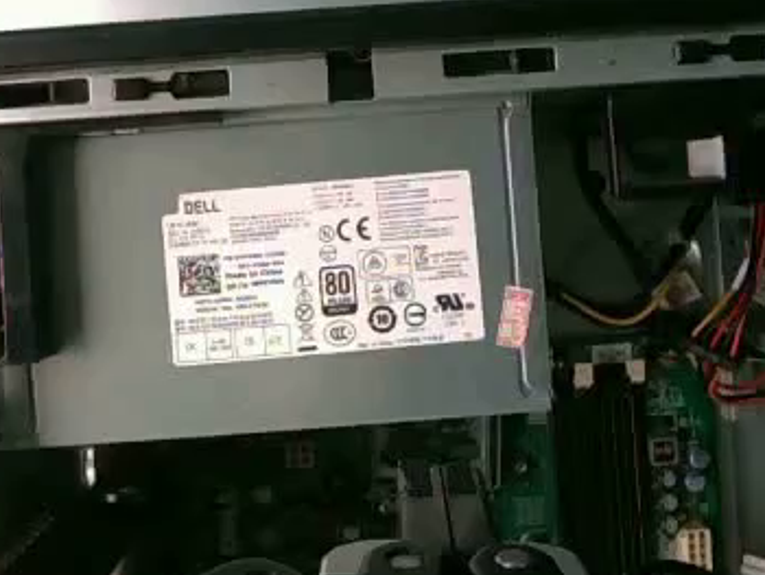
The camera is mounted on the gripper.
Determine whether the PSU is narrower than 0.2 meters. Yes.
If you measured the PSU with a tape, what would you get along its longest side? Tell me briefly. 0.122 meters.
